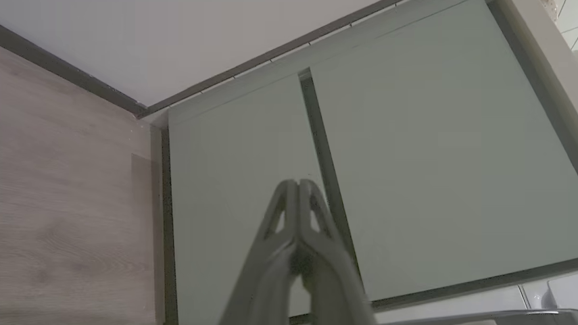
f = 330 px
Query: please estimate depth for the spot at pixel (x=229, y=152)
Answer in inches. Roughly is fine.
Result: About 30 inches.
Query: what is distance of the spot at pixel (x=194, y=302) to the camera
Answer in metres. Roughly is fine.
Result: About 0.69 metres.
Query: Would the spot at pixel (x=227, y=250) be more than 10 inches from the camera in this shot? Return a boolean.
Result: True
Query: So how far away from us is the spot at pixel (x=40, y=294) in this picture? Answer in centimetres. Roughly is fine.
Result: About 60 centimetres.
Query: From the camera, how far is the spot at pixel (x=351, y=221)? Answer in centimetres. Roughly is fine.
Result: About 59 centimetres.
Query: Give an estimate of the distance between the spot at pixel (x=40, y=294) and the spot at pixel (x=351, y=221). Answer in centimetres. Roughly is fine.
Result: About 57 centimetres.
